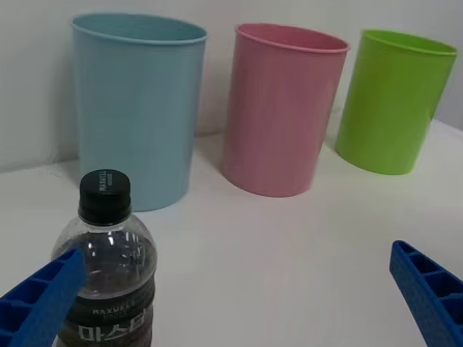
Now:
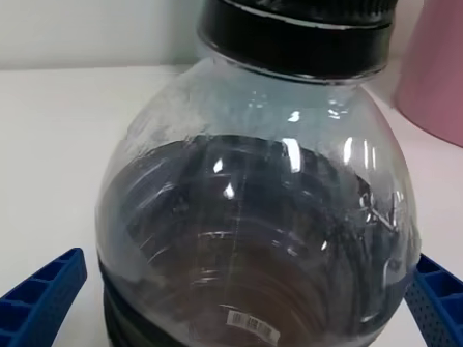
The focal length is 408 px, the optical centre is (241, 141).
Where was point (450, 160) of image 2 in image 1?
[251, 205]
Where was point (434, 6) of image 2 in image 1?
[230, 110]
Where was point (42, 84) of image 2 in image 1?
out of view
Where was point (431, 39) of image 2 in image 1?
[232, 130]
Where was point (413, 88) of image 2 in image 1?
[228, 160]
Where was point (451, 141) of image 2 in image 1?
[253, 192]
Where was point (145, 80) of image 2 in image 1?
[40, 178]
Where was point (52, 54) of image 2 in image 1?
out of view
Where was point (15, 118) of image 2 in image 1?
out of view
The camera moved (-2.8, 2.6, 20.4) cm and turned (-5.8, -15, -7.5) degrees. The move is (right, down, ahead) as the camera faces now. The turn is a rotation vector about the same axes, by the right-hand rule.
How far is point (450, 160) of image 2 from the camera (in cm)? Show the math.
In image 1: (251, 205)
Lens distortion: small
Corrected for the turn = (251, 205) rotated by (5.8, 15, 7.5) degrees = (354, 173)
Parallax in x = 354 - 450 = -96 px
Pixels from centre = 354 - 241 = 113 px
Depth = (focal length × move right - pixels from centre × move ahead) / parallax = (408 × (-2.8) - 113 × 20.4) / (-96) = (-1142.4 - 2305.2) / (-96) = -3447.6 / (-96) = 35.9 cm
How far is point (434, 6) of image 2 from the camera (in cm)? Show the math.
In image 1: (230, 110)
Lens distortion: small
Corrected for the turn = (230, 110) rotated by (5.8, 15, 7.5) degrees = (346, 72)
Parallax in x = 346 - 434 = -88 px
Pixels from centre = 346 - 241 = 105 px
Depth = (focal length × move right - pixels from centre × move ahead) / parallax = (408 × (-2.8) - 105 × 20.4) / (-88) = (-1142.4 - 2142) / (-88) = -3284.4 / (-88) = 37.3 cm
